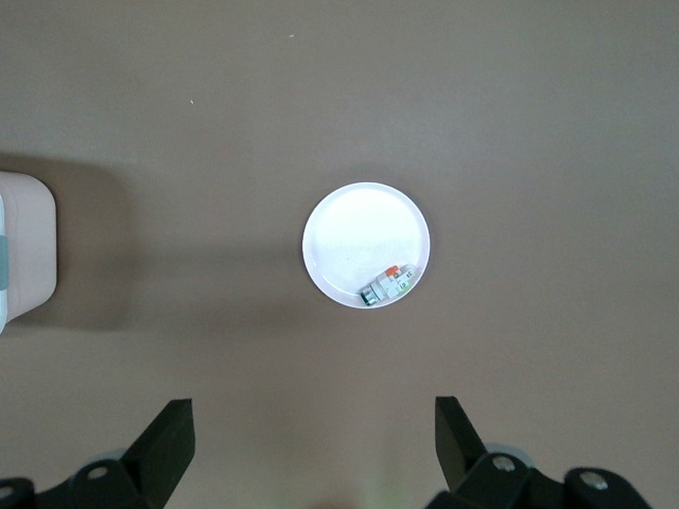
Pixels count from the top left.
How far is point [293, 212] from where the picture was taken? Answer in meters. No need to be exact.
The camera is separated from point [293, 212] by 0.61 m.

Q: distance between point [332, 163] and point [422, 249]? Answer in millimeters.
The distance from point [332, 163] to point [422, 249] is 182 mm.

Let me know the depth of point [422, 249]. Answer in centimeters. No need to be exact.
The camera is separated from point [422, 249] by 61 cm.

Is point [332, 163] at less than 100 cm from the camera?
Yes

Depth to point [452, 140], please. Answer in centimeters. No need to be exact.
The z-distance from the camera to point [452, 140] is 59 cm.

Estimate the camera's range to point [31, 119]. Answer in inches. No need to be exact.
In camera coordinates, point [31, 119] has a depth of 23 in.

